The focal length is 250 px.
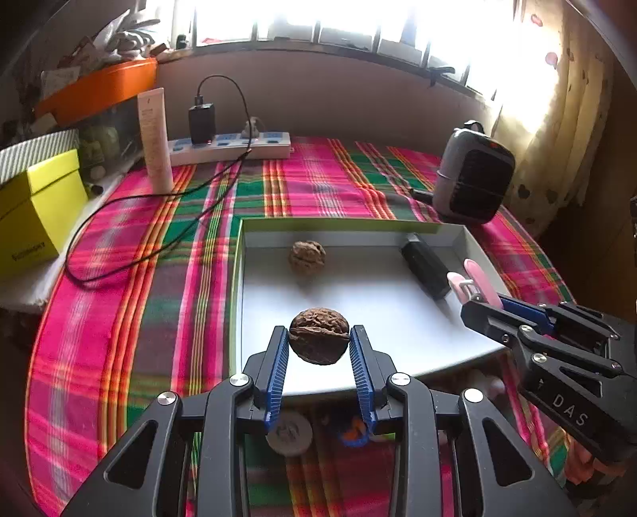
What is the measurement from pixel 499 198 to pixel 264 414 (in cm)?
37.9

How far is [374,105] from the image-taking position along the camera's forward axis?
48.1cm

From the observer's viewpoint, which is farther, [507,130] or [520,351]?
[507,130]

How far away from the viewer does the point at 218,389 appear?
2.79 inches

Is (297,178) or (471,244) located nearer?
(471,244)

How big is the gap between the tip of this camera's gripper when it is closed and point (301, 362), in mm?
44

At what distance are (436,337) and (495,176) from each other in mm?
241

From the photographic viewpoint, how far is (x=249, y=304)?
0.186 metres

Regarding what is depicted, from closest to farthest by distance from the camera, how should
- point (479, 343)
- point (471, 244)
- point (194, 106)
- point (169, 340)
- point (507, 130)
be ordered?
1. point (169, 340)
2. point (479, 343)
3. point (471, 244)
4. point (194, 106)
5. point (507, 130)

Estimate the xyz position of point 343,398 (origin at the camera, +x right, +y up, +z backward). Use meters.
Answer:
(0.015, -0.074, -0.129)

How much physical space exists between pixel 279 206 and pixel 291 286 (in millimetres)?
115

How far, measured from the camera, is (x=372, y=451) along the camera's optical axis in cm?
12.5

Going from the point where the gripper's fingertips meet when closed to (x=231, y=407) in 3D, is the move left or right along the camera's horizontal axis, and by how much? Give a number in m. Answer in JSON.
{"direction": "left", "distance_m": 0.026}

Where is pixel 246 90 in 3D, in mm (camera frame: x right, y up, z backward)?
(-159, 398, -418)

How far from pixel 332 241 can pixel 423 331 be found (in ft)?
0.388

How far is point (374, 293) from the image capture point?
0.210 metres

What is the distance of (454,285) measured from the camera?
145 millimetres

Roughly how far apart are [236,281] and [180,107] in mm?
515

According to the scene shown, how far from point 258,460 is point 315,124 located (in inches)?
23.69

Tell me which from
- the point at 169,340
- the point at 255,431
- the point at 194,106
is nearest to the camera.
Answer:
the point at 255,431

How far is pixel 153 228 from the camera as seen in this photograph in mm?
231

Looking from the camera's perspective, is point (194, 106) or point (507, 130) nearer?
point (194, 106)

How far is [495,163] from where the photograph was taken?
0.241m

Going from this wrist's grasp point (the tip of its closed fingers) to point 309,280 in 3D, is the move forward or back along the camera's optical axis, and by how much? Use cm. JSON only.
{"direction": "forward", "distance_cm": 7.9}

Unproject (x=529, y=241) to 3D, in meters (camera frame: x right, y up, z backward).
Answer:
(0.401, 0.056, -0.338)

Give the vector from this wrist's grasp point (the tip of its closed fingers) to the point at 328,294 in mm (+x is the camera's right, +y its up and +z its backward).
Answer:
(9, 15, -72)

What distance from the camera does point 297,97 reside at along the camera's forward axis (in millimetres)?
452
